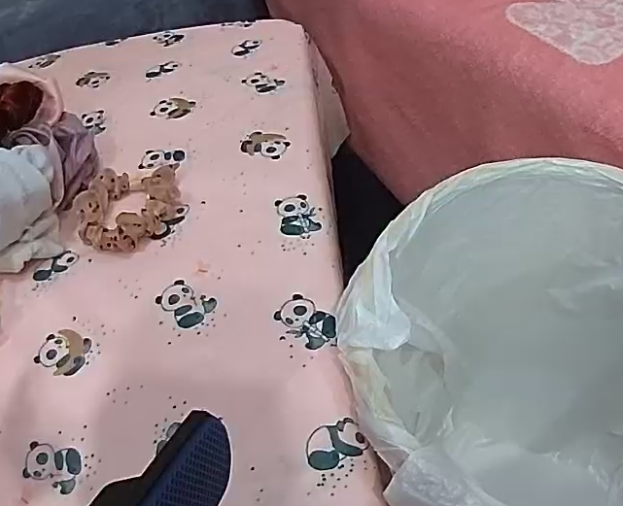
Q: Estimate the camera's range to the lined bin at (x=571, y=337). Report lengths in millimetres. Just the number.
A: 436
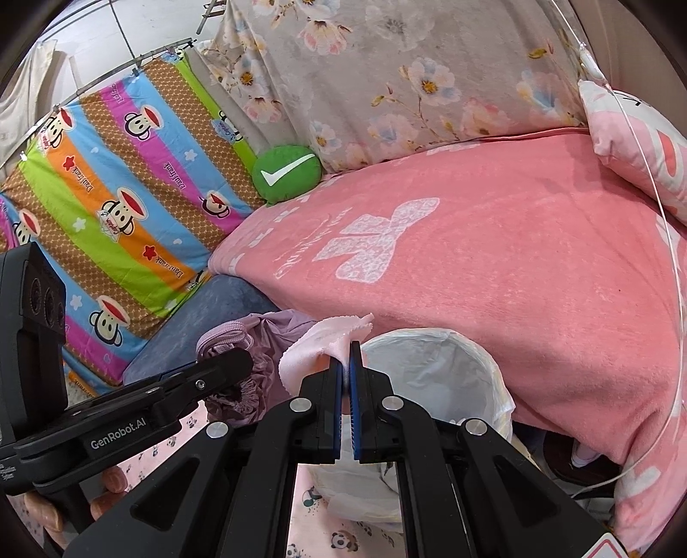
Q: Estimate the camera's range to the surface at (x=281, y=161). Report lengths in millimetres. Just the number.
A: 1178
